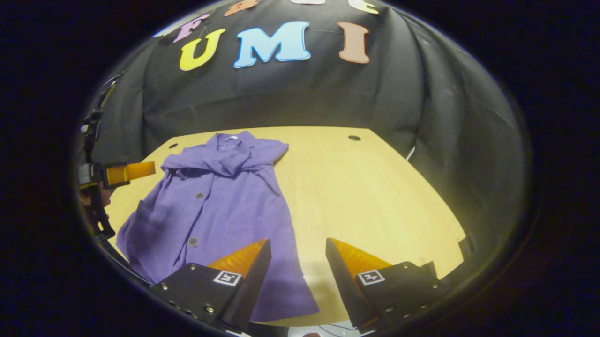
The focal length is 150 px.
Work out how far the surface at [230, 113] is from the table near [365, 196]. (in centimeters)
roughly 69.3 centimeters
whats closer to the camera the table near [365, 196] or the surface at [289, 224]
The surface at [289, 224] is closer.
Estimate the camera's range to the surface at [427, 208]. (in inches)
Around 9.8 inches.
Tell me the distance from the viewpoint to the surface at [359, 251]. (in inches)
I'd say 4.2 inches.
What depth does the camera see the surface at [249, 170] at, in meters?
It's 0.345 meters away.
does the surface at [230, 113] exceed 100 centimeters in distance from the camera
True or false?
False
